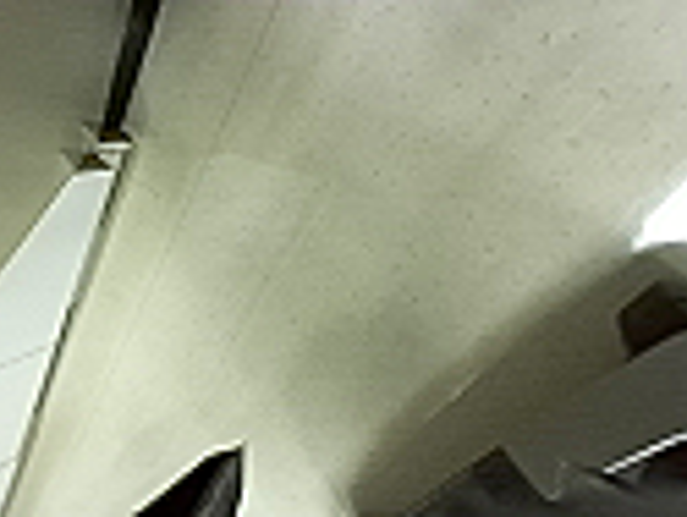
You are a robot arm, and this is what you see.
> The spot at pixel (79, 486) or the spot at pixel (392, 96): which one is farther away from the camera?
the spot at pixel (79, 486)
> From this vantage point, how far off is the spot at pixel (343, 118) (m)?
roughly 0.697 m
> does the camera sit more than 0.35 m from the spot at pixel (453, 272)
True or false?
true
> Would the spot at pixel (162, 448) be farther from the viewpoint than the spot at pixel (640, 167)? True or false?
true
> is the spot at pixel (442, 294) further away than 2 m from cam
True or false?
false
> distance from the spot at pixel (343, 118) to the spot at pixel (392, 96) (m)?
roughly 0.078 m
